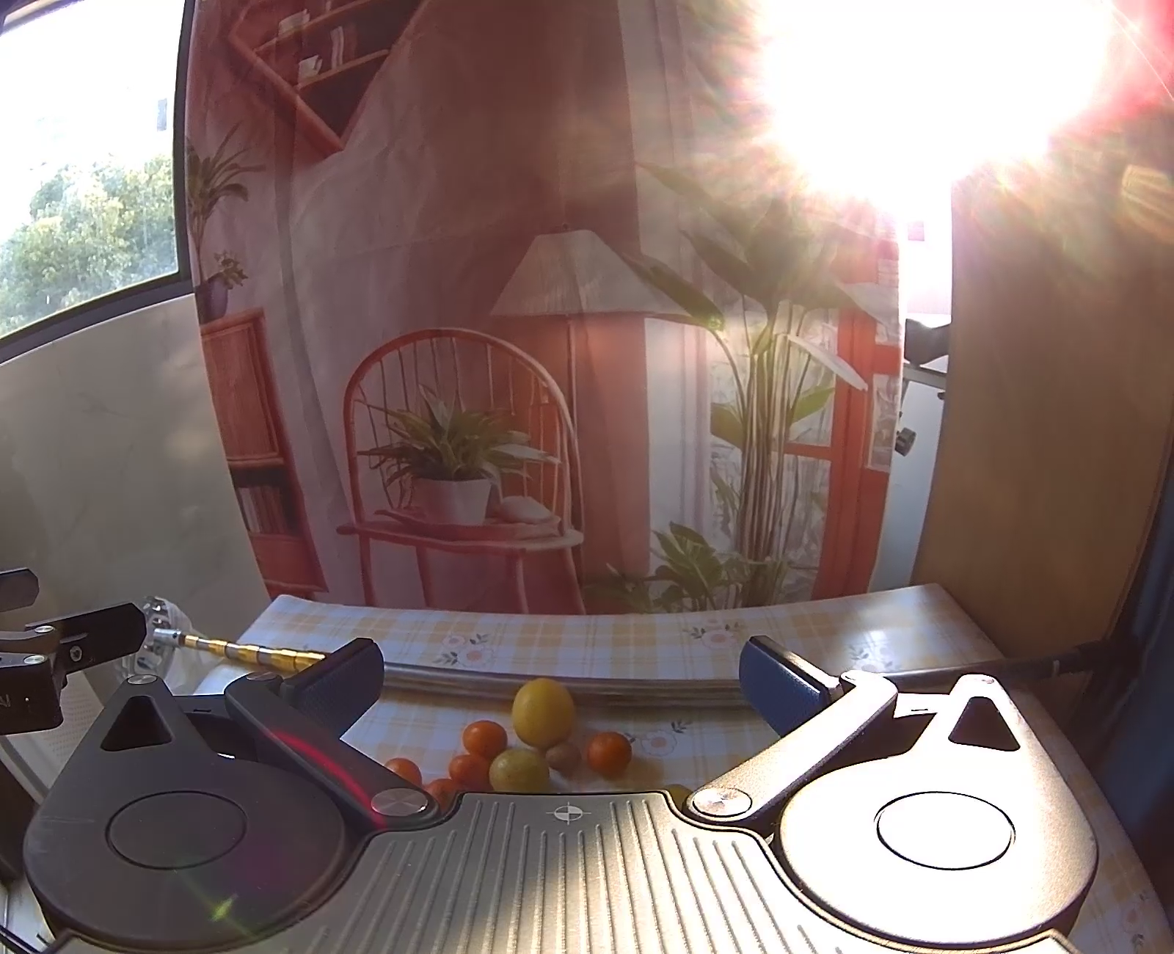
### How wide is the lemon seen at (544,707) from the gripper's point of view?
The lemon seen at (544,707) has a width of 55 millimeters.

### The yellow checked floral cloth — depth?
Along the camera's viewing axis, the yellow checked floral cloth is 534 millimeters out.

